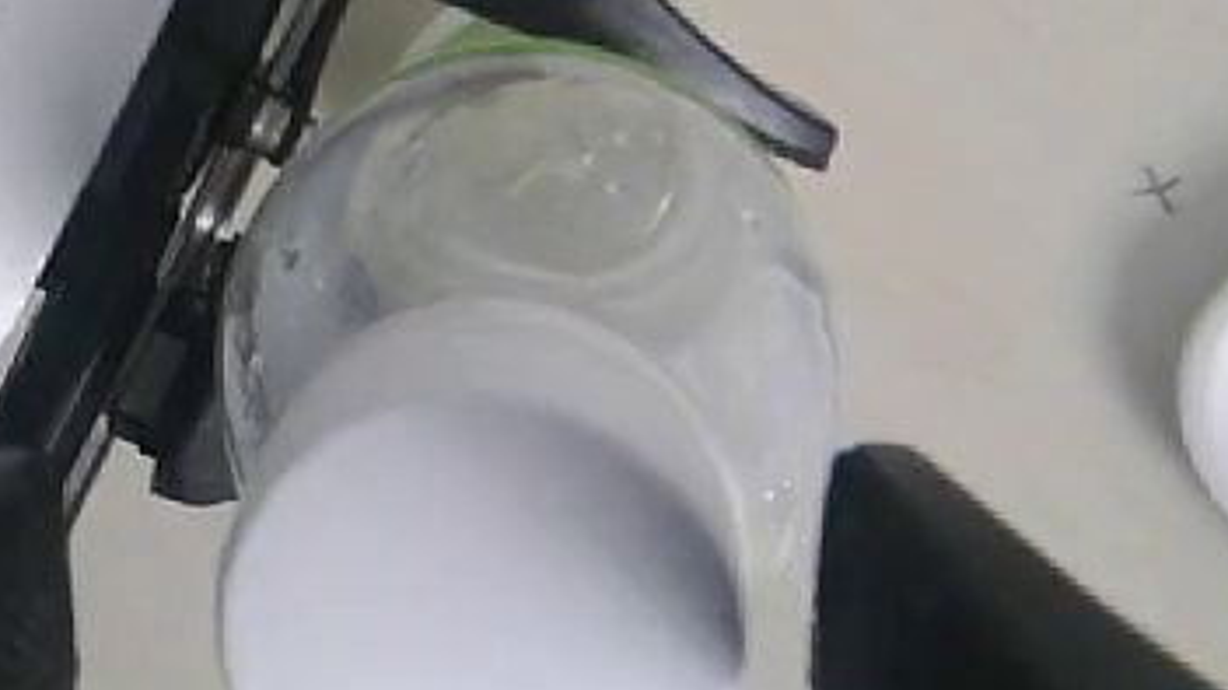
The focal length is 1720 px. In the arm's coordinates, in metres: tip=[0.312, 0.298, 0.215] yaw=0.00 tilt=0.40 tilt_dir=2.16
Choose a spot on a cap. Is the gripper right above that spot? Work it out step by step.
Cap: at (477, 642)
Where the gripper would land: (466, 559)
Offset right in the picture ≈ 0.001 m
Offset up in the picture ≈ -0.006 m
Picture right, in the arm's axes = (cos(yaw), sin(yaw)) = (cos(0.00), sin(0.00)) = (1.000, 0.000)
Picture up, in the arm's axes = (-sin(yaw), cos(yaw)) = (0.000, 1.000)
Move = offset right × picture right + offset up × picture up = 0.001 × (1.000, 0.000) + (-0.006) × (0.000, 1.000) = (0.001, -0.006) m
Target = tip + move = (0.312, 0.298) + (0.001, -0.006) = (0.313, 0.292) m
Distance to move = √(0.001² + (-0.006)²) = 0.006 m
Lined up (within 0.02 m)? 0.006 < 0.02, so yes
